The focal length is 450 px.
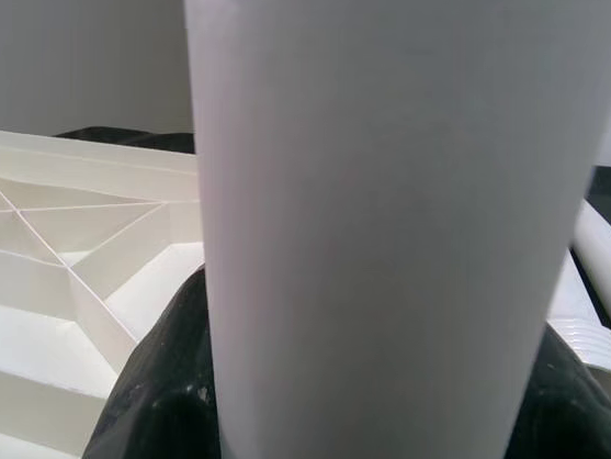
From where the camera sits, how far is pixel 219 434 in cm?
6.2

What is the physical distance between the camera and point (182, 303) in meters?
0.068

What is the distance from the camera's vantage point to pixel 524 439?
0.207 feet

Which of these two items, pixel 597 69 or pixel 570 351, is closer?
pixel 597 69

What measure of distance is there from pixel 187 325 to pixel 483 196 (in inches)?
1.71

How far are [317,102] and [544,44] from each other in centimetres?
2.3

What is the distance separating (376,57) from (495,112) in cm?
1.3

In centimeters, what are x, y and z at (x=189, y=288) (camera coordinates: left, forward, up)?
(1.9, 7.1, -0.9)

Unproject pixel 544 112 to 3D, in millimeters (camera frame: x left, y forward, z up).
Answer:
(-25, 47, 12)

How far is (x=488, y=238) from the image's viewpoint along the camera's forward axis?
51mm

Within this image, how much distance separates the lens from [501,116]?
0.045m

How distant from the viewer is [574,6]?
0.141 feet

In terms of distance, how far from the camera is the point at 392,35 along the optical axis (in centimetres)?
4.3

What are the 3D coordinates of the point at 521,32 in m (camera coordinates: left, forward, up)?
(-0.021, 0.043, 0.019)

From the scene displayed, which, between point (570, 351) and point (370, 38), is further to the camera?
point (570, 351)

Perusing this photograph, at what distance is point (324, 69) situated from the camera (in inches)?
1.75

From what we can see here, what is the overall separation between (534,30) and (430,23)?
1.0cm

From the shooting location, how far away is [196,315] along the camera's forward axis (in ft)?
0.217
